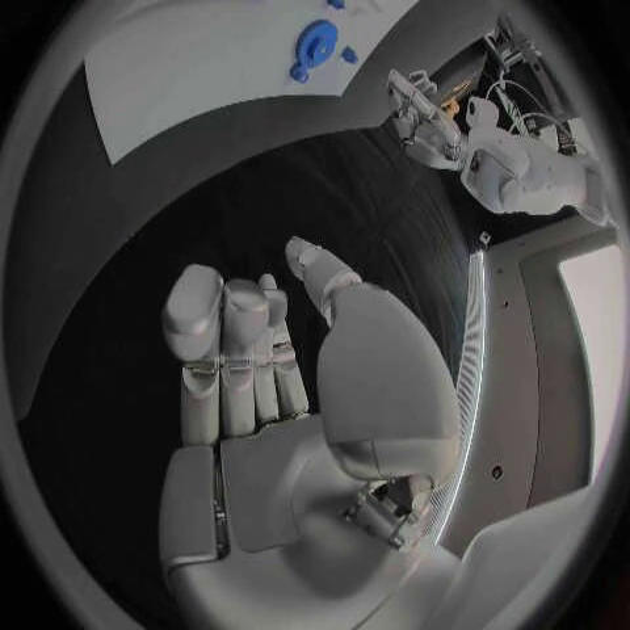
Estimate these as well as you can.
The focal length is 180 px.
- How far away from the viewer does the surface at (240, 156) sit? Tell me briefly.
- The surface at (240, 156) appears at a camera distance of 25.0 cm.
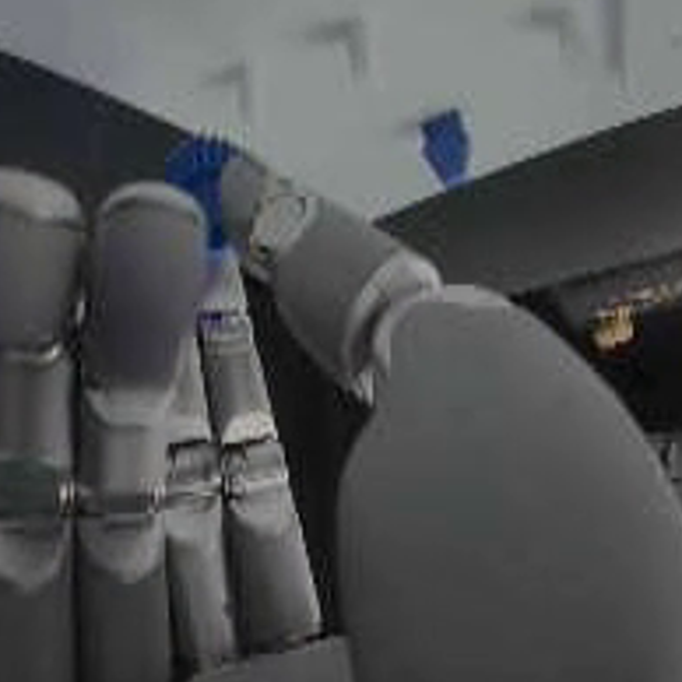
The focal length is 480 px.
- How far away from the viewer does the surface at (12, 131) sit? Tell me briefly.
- The surface at (12, 131) appears at a camera distance of 15.5 cm.
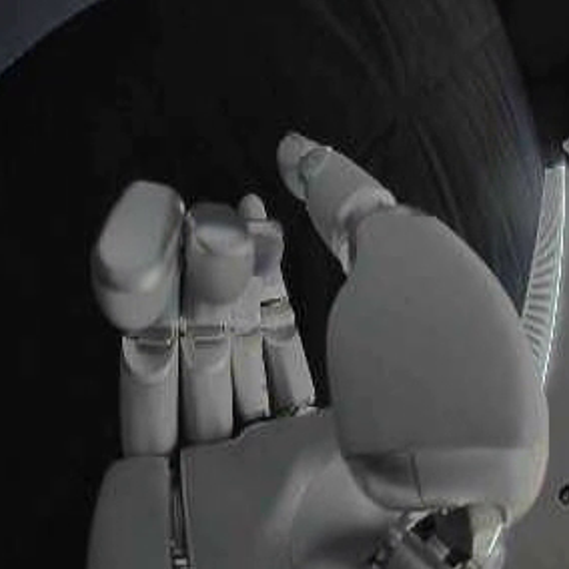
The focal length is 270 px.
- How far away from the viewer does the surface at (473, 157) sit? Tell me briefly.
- The surface at (473, 157) appears at a camera distance of 103.1 cm.
